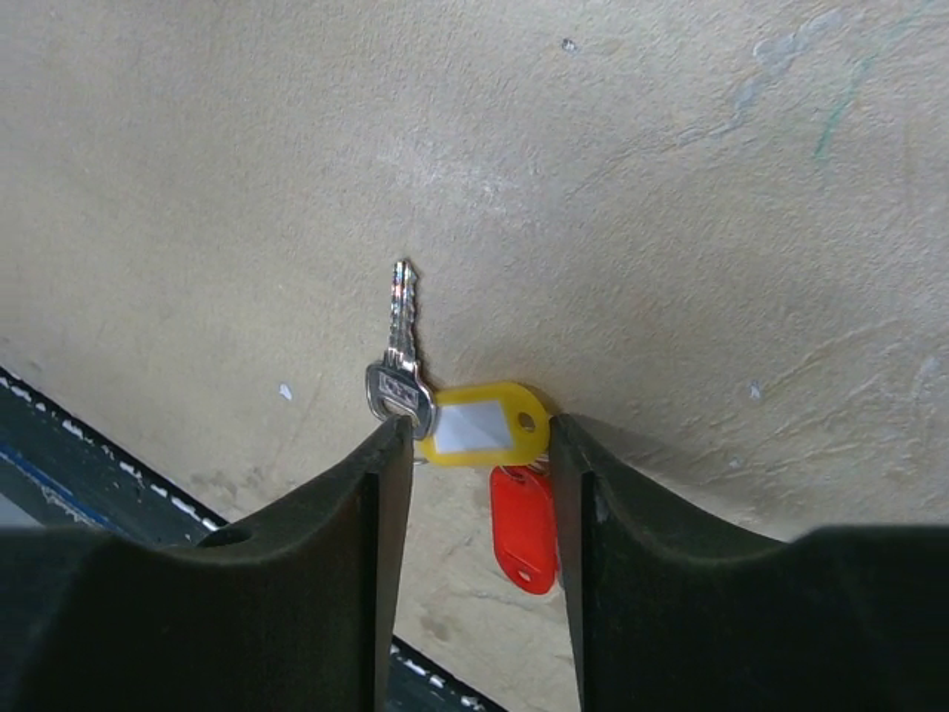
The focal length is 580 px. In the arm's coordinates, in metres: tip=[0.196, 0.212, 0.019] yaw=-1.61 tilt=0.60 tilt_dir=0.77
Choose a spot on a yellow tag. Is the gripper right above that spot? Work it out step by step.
Yellow tag: pixel (473, 423)
Going straight down, the gripper lands at: (482, 422)
Error right in the image ≈ -0.002 m
Error up in the image ≈ -0.001 m
Image right, in the arm's axes = (cos(yaw), sin(yaw)) = (cos(-1.61), sin(-1.61)) = (-0.039, -0.999)
Image up, in the arm's axes = (-sin(yaw), cos(yaw)) = (0.999, -0.039)
Move = error right * image right + error up * image up = -0.002 * (-0.039, -0.999) + (-0.001) * (0.999, -0.039) = (-0.001, 0.002) m
Goal = tip + move = (0.196, 0.212) + (-0.001, 0.002) = (0.195, 0.214) m
Distance to move = sqrt((-0.001)^2 + 0.002^2) = 0.002 m
Lined up (within 0.02 m)? 0.002 < 0.02, so yes
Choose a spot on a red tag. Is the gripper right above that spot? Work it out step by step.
Red tag: pixel (522, 525)
Going straight down, the gripper lands at: (482, 422)
Error right in the image ≈ 0.012 m
Error up in the image ≈ -0.031 m
Image right, in the arm's axes = (cos(yaw), sin(yaw)) = (cos(-1.61), sin(-1.61)) = (-0.039, -0.999)
Image up, in the arm's axes = (-sin(yaw), cos(yaw)) = (0.999, -0.039)
Move = error right * image right + error up * image up = 0.012 * (-0.039, -0.999) + (-0.031) * (0.999, -0.039) = (-0.031, -0.011) m
Goal = tip + move = (0.196, 0.212) + (-0.031, -0.011) = (0.165, 0.201) m
Distance to move = sqrt((-0.031)^2 + (-0.011)^2) = 0.033 m
Lined up (within 0.02 m)? 0.033 >= 0.02, so no
